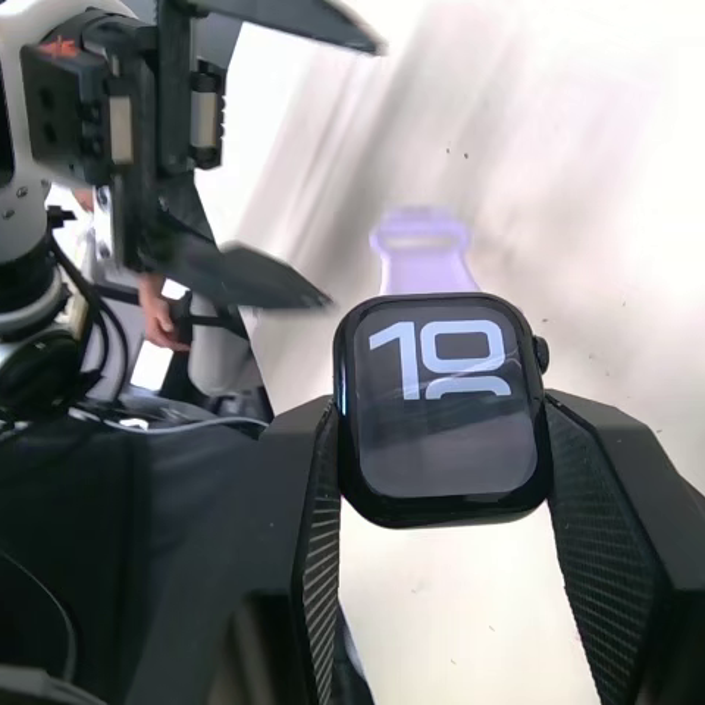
Question: Depth reading at the watch @ column 442, row 409? Round it. Reply in plain English.
Answer: Estimated at 4 in.

